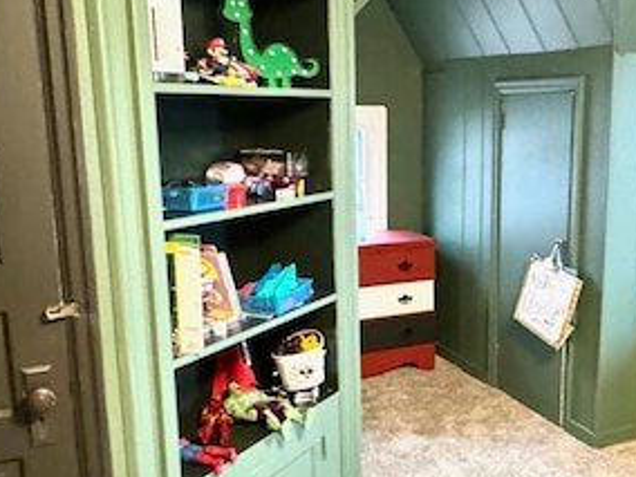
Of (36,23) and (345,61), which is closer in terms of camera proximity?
(36,23)

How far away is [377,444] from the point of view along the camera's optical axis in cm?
330

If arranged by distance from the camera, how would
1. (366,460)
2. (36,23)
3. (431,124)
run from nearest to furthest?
(36,23)
(366,460)
(431,124)

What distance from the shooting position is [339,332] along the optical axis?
2.50 meters

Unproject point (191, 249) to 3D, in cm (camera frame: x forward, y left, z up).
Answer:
(199, 29, -3)

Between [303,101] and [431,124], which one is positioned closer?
[303,101]

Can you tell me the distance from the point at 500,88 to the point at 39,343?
2569mm

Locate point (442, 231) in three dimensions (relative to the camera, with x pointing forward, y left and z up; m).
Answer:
(4.32, -0.68, 0.04)

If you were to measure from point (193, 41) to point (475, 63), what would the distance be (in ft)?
6.39

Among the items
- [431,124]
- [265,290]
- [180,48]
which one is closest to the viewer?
[180,48]

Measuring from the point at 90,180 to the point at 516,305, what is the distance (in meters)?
2.38

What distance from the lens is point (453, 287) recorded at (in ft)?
13.9

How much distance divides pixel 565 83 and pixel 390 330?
156cm

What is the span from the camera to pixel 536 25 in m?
3.31

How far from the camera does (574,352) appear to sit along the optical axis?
325cm

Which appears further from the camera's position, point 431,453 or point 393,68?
point 393,68

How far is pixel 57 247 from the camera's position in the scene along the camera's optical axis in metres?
1.71

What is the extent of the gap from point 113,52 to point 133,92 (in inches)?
3.5

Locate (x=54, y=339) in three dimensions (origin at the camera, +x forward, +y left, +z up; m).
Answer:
(1.74, 0.52, -0.21)

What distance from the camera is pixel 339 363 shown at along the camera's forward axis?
8.25 feet

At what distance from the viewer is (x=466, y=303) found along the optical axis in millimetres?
4114

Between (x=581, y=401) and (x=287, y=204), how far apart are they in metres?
1.71

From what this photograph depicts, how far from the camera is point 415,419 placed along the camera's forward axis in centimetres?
355
